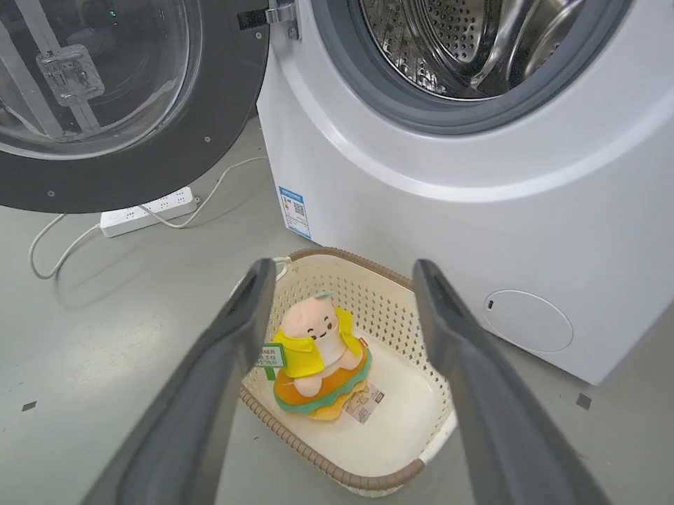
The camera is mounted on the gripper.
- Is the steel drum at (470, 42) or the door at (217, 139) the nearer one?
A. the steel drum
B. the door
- B.
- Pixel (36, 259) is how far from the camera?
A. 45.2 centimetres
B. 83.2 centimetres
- B.
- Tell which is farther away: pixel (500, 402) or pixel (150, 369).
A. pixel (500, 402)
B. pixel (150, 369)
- B.
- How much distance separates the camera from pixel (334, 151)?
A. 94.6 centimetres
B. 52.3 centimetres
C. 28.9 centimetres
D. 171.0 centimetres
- B.
